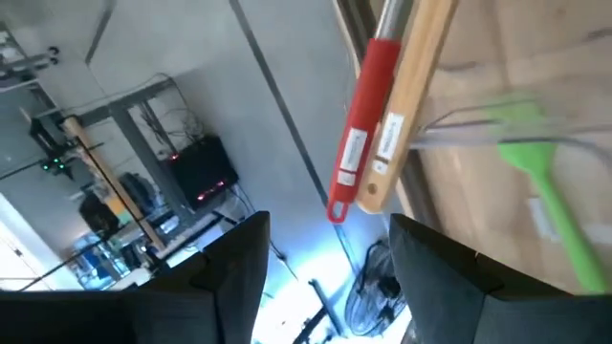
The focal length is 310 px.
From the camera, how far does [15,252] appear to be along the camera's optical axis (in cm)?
280.5

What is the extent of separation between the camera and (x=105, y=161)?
95.10 inches

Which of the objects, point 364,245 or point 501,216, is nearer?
point 501,216

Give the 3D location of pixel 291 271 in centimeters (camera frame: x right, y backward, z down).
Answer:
(-16.4, -297.9, 93.6)

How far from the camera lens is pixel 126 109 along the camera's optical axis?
2.490 m

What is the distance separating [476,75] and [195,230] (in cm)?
300.0

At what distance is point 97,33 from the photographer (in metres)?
2.969

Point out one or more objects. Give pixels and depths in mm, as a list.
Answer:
- red spatula [359, 134]: 208 mm
- wooden utensil [406, 105]: 192 mm
- green spatula [550, 195]: 261 mm

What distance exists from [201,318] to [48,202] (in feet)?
11.987

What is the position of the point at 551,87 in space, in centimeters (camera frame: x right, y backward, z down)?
(17.5, -22.0, -6.3)

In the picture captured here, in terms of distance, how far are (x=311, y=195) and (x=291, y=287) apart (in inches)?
48.31

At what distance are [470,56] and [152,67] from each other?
10.283 ft

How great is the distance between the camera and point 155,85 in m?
2.706

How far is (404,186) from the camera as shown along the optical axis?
35.0cm

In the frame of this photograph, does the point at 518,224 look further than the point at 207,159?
No

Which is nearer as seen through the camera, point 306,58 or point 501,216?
point 501,216

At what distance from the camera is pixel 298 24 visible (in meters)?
1.456

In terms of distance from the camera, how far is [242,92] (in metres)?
2.095
